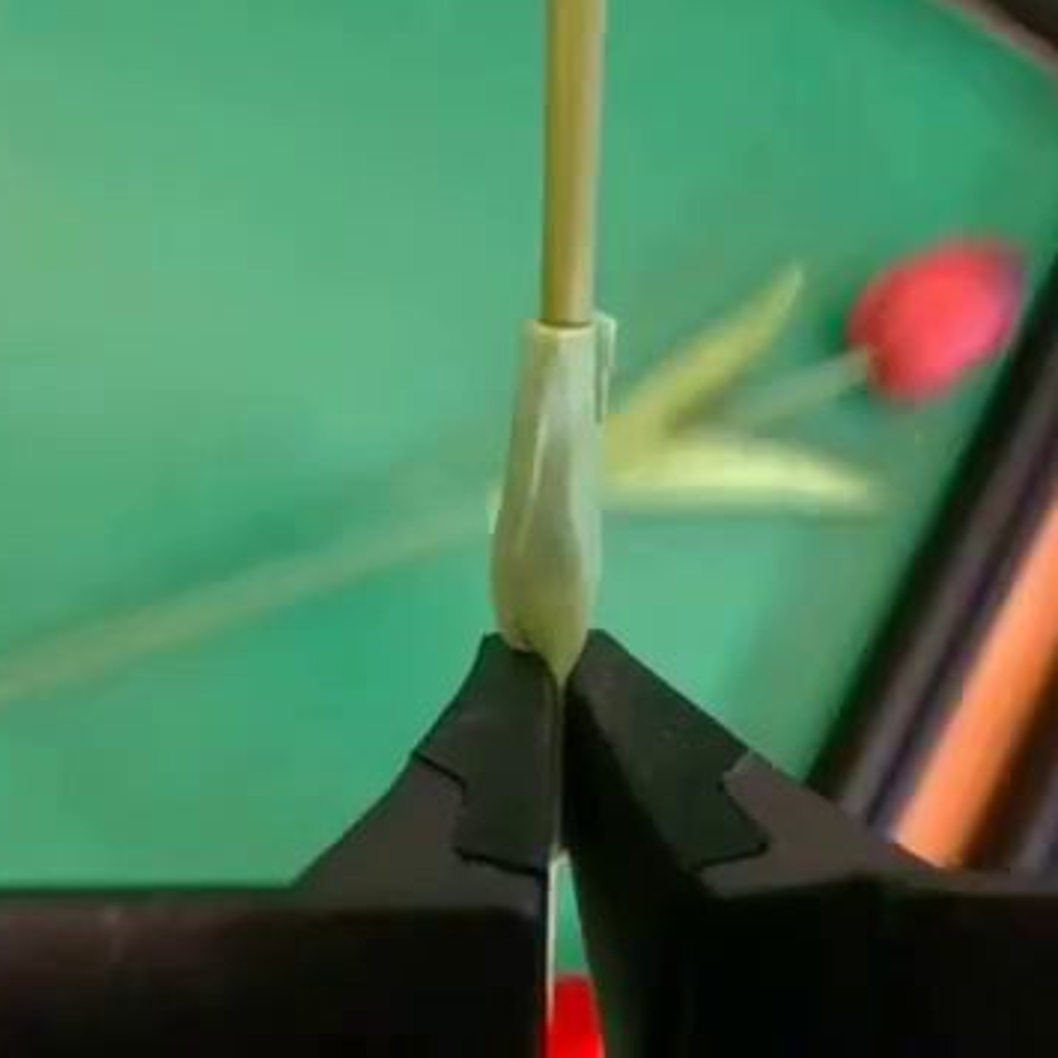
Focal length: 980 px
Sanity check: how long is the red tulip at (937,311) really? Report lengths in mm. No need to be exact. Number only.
52
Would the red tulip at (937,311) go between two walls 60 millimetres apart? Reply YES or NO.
YES
